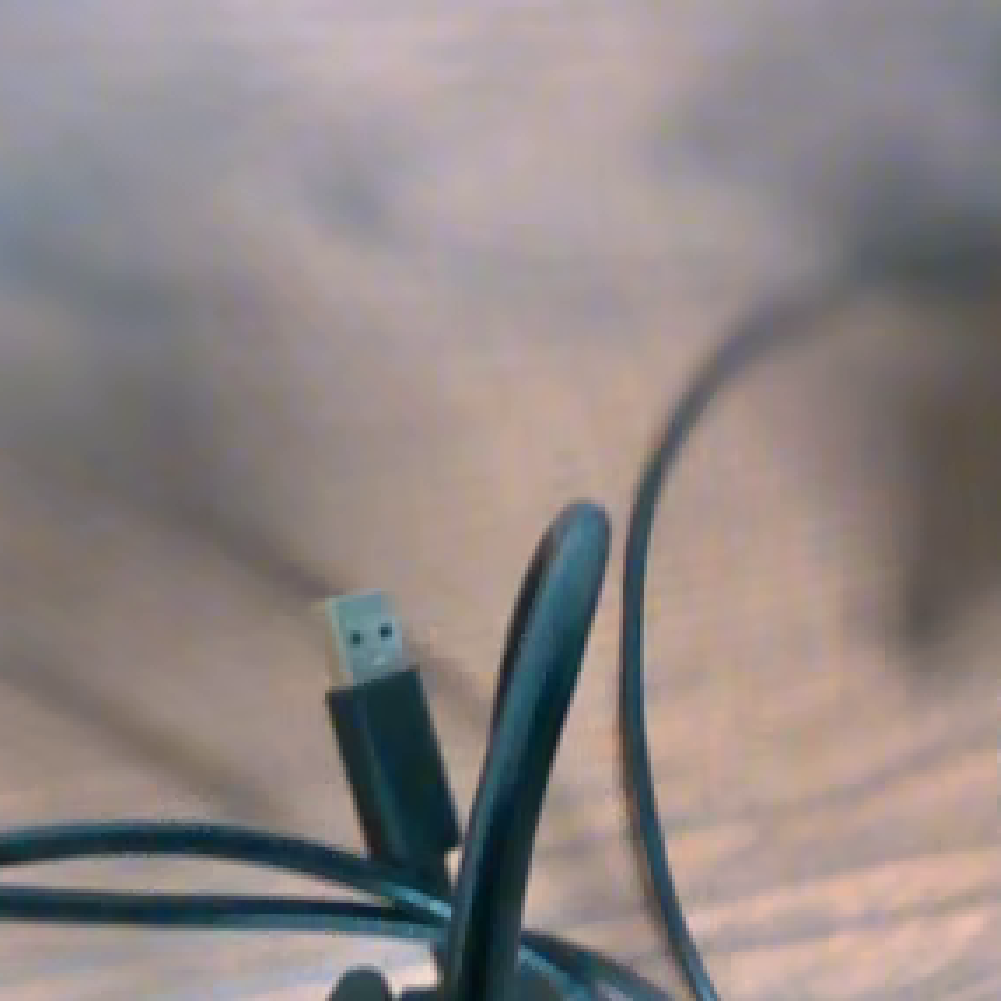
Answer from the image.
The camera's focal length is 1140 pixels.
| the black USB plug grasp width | 2.3 centimetres. |
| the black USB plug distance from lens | 27.6 centimetres. |
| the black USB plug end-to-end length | 7.3 centimetres. |
